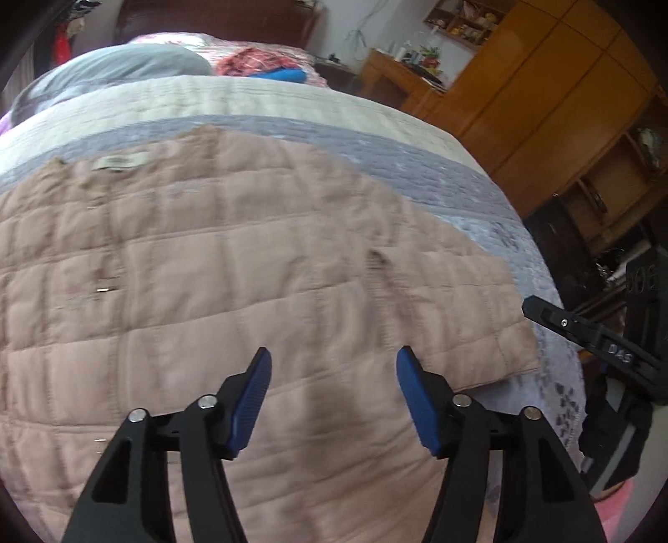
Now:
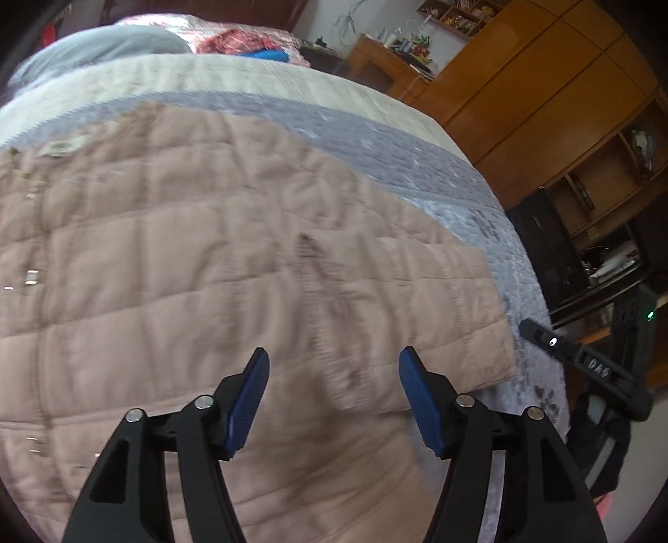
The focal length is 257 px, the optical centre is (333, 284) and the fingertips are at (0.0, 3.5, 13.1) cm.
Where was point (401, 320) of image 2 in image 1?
[449, 319]
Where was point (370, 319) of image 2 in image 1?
[429, 317]
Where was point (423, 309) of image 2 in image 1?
[463, 310]
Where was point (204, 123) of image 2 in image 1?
[266, 149]
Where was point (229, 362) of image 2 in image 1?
[317, 356]
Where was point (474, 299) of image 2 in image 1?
[501, 302]
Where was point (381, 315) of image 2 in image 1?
[436, 314]
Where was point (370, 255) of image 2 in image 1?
[421, 267]
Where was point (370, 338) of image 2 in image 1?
[429, 332]
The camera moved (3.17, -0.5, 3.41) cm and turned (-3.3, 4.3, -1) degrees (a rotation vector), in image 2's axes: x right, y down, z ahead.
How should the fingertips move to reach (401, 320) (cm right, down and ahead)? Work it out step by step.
In image 1: (449, 319)
Lens distortion: too large to triangulate
Depth ≈ 17.1 cm
Right of the camera ≈ 4.7 cm
Down from the camera ≈ 2.5 cm
Offset = (right, down, depth) - fingertips = (4.7, 2.5, 17.1) - (0.0, 3.5, 13.1) = (4.7, -1.0, 4.0) cm
Between the fingers? no
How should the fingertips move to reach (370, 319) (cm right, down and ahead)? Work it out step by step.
In image 1: (429, 317)
Lens distortion: too large to triangulate
Depth ≈ 16.2 cm
Right of the camera = (x - centre x) · depth / focal length = (370 - 333) · 16.2 / 257 = 2.3 cm
Down from the camera = (y - centre y) · depth / focal length = (319 - 284) · 16.2 / 257 = 2.2 cm
Offset = (right, down, depth) - fingertips = (2.3, 2.2, 16.2) - (0.0, 3.5, 13.1) = (2.3, -1.3, 3.1) cm
Between the fingers? no
